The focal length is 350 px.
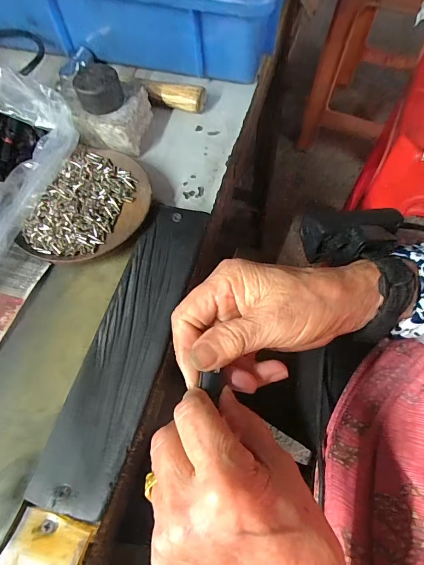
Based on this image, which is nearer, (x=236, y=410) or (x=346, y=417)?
(x=236, y=410)

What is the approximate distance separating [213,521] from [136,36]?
1.406ft

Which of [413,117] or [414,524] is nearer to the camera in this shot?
[414,524]

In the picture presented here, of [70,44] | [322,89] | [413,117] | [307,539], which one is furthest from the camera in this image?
[322,89]

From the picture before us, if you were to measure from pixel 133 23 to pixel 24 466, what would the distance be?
0.395m

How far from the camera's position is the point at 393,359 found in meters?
0.306

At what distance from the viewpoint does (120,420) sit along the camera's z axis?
207 mm

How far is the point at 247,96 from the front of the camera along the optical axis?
383 mm

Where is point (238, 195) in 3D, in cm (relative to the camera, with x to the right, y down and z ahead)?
(6.7, -19.9, 90.1)

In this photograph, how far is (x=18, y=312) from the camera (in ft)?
0.850

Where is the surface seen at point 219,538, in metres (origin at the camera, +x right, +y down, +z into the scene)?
(0.003, 0.098, 0.118)

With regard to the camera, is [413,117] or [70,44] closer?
[70,44]

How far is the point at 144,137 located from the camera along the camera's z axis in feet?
1.167

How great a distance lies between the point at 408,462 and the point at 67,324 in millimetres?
248

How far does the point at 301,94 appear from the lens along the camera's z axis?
1544 millimetres

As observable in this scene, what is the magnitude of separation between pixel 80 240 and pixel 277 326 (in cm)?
17.2

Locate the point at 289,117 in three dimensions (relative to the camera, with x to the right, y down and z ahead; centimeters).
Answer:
(30.0, -60.1, 143.6)

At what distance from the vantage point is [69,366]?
9.35 inches

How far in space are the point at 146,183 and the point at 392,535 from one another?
304mm

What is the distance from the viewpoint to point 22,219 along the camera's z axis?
0.941 ft

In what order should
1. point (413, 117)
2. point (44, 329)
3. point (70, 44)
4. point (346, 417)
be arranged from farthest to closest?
point (413, 117), point (70, 44), point (346, 417), point (44, 329)

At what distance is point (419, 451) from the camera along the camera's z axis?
200 mm

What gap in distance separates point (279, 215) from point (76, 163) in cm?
84.6
